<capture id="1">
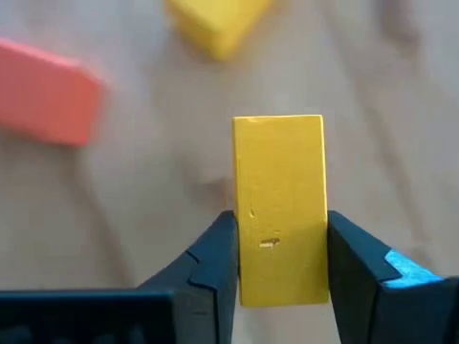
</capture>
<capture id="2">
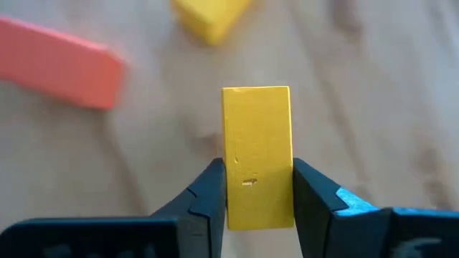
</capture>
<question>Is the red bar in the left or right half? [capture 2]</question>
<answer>left</answer>
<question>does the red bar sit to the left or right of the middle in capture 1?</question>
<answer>left</answer>
